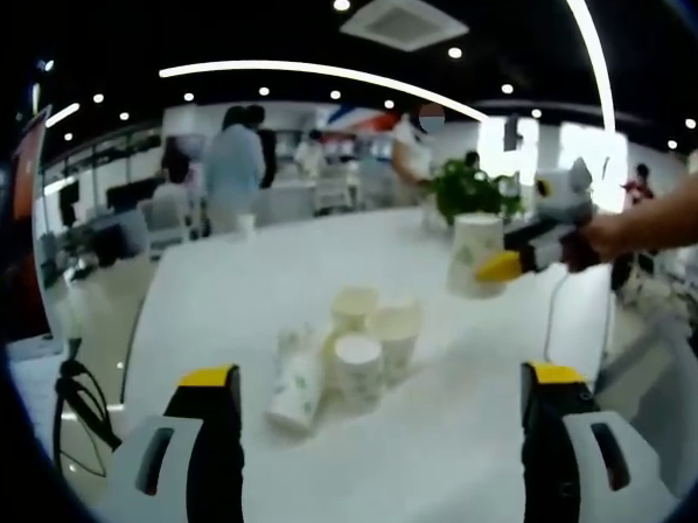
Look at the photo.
Is the surface at (362, 153) less than 400 inches out from the lens? -> Yes
Can you tell me which is farther away, the surface at (542, 377) or the surface at (196, 245)? Answer in a sentence. -> From the camera's viewpoint, the farther of the surface at (542, 377) and the surface at (196, 245) is the surface at (196, 245).
What distance separates the surface at (474, 112) from the camera, in inches? Roughly is fine. Answer in a sentence. -> The z-distance from the camera to the surface at (474, 112) is 176 inches.
Depth reading at the surface at (519, 305), in inches? Roughly is fine. Answer in a sentence. -> Relative to the camera, the surface at (519, 305) sits at a depth of 18 inches.
